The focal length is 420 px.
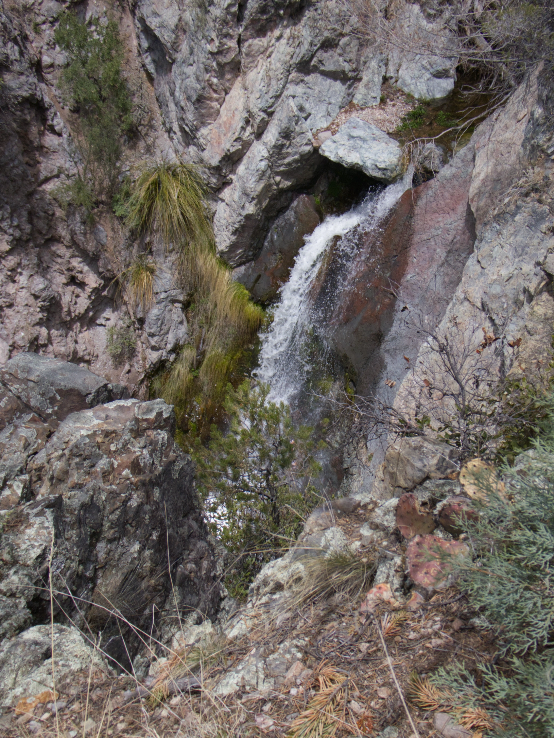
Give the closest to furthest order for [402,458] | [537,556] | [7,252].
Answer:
[537,556] → [402,458] → [7,252]

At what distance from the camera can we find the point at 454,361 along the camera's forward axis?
2.92 meters

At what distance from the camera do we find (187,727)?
1404 mm

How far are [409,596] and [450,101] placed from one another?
17.6 ft

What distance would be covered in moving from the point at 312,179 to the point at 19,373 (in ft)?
14.1

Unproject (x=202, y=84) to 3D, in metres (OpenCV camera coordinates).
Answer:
(-1.01, -3.84, 5.63)

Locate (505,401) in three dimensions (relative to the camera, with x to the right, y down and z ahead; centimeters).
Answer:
(143, 20, 261)

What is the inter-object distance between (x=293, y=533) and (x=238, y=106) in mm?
5367

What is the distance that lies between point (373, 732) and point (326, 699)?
0.18m

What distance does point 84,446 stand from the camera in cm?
269

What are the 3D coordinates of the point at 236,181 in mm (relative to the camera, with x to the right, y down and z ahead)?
(-565, -2614, 5832)

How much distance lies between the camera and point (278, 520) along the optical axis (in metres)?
3.26

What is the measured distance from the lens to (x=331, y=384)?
5.00m

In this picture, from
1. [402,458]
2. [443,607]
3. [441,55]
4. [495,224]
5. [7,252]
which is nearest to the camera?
[443,607]

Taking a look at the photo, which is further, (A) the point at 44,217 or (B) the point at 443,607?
(A) the point at 44,217

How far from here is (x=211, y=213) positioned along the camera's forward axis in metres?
6.25

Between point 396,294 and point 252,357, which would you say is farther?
point 252,357

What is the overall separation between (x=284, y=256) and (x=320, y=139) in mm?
1521

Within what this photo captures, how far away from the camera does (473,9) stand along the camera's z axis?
4281 millimetres

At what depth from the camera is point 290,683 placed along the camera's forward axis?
1.48 metres

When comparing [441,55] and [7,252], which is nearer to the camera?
[441,55]

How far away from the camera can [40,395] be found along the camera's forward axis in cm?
357

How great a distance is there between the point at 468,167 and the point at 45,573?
4790mm
